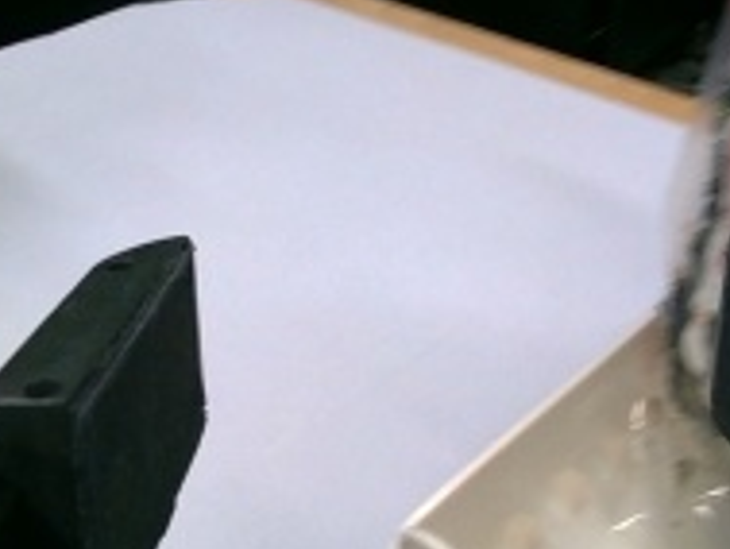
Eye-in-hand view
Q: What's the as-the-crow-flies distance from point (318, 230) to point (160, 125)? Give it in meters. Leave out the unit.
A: 0.160
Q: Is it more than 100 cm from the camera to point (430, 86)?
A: no
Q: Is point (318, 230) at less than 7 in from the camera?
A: no
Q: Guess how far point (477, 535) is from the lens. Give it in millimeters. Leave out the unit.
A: 251
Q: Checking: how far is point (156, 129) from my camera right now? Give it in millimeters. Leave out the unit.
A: 523
